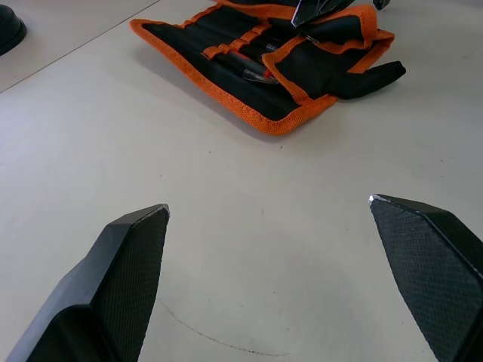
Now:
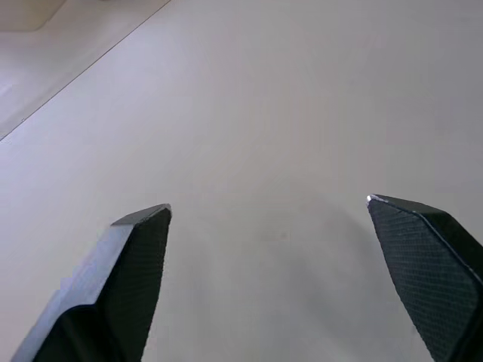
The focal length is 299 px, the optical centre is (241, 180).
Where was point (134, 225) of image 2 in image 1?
on the gripper
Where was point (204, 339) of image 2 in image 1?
out of view
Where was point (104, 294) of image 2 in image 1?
on the gripper
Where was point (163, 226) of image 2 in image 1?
on the gripper
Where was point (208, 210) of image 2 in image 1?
[46, 295]
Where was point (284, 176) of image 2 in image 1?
hidden
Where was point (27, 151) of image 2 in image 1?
out of view
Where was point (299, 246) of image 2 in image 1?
hidden
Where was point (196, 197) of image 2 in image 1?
[34, 282]
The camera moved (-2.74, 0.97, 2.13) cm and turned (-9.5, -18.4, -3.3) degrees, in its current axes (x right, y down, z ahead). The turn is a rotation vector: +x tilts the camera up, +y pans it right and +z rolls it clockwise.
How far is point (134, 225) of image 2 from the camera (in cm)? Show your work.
Same point in image 1: it moves with the camera, so can't triangulate
Estimated depth ≈ 7.3 cm
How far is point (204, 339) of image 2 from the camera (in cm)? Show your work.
Same point in image 1: out of view, so can't triangulate
Estimated depth ≈ 10.4 cm
